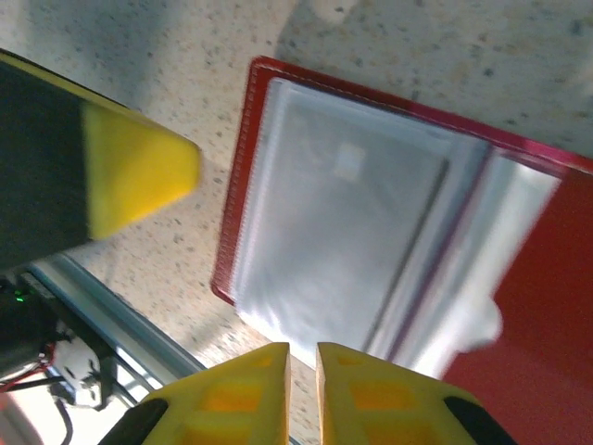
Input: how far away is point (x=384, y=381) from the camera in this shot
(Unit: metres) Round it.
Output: 0.07m.
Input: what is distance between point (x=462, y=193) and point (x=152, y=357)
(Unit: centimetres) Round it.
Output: 23cm.
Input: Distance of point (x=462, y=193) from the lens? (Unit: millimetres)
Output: 97mm.
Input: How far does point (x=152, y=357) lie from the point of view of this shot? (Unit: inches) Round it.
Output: 10in.
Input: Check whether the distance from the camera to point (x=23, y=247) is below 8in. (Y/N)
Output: Y.
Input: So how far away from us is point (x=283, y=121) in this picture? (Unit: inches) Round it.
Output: 5in.
